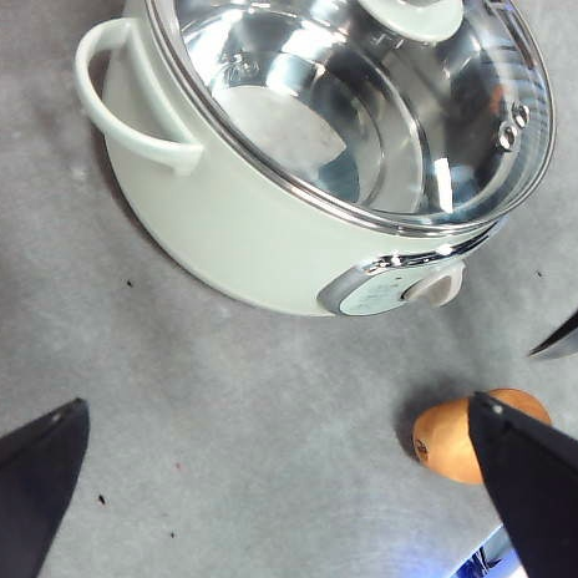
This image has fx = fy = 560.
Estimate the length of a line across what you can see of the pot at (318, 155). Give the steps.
Real size ≈ 24.1 cm
Opposite edges: (110, 157), (548, 157)
Size in the image = 548 − 110 = 438 px
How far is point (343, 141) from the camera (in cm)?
43.4
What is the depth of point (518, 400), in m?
0.381
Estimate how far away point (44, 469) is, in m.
0.109
